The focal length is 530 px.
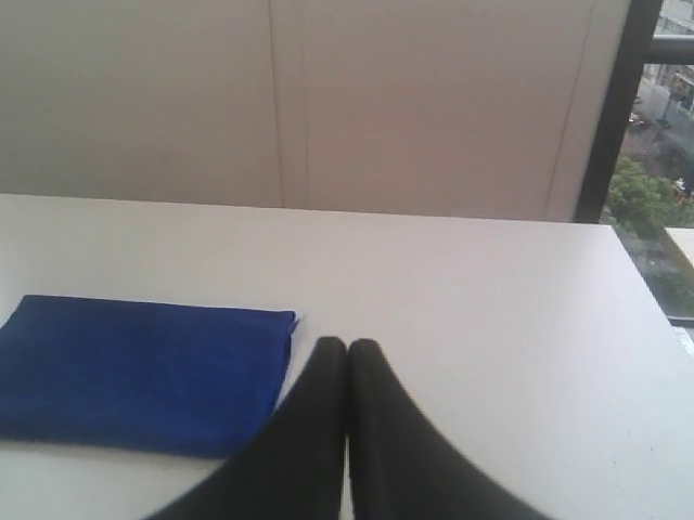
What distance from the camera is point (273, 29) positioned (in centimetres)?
83.8

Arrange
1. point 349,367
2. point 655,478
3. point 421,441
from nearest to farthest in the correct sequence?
point 421,441, point 349,367, point 655,478

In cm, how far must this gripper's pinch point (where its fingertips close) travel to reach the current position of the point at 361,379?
2.5

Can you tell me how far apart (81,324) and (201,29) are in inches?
19.90

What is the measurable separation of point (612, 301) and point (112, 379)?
1.731ft

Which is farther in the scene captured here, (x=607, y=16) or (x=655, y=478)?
(x=607, y=16)

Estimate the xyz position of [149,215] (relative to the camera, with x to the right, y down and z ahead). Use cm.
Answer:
(-29.1, -3.3, 79.4)

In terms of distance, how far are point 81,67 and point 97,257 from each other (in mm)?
381

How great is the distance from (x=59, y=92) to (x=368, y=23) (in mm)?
535

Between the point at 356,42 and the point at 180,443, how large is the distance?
63.8 cm

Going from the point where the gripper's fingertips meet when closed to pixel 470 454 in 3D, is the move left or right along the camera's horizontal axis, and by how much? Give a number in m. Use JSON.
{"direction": "right", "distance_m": 0.101}

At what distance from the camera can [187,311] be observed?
0.583 meters

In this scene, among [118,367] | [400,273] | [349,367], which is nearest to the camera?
[349,367]

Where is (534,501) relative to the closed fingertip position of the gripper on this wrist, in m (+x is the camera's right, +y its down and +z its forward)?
(0.141, 0.164, 0.281)

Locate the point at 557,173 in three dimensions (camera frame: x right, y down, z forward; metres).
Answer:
(0.366, -0.109, 0.928)

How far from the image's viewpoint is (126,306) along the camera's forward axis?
0.596 m

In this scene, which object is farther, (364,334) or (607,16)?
(607,16)

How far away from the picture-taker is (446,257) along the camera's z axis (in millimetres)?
686

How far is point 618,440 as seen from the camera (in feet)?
1.464

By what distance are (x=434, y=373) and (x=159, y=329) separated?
0.283 metres

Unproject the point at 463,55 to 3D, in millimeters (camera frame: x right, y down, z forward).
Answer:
(184, -284, 841)

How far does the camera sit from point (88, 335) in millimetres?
553

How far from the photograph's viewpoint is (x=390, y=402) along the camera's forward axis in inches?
3.47

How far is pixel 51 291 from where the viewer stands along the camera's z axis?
2.083ft

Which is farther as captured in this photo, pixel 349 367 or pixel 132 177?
pixel 132 177

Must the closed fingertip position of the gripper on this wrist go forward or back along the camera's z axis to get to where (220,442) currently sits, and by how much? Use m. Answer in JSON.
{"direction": "forward", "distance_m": 0.314}

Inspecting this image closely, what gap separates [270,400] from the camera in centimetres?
47.4
